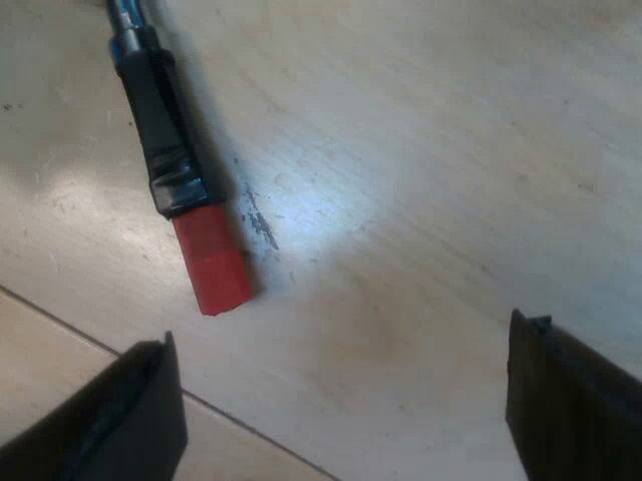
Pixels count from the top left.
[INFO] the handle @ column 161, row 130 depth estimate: 10.5 inches.
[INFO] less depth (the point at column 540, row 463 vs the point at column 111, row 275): The point at column 540, row 463.
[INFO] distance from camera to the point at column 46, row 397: 12.2 inches.
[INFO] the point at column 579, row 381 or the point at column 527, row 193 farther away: The point at column 527, row 193.
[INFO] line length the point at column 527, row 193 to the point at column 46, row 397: 10.0 inches.
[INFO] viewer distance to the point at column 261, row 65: 11.3 inches.
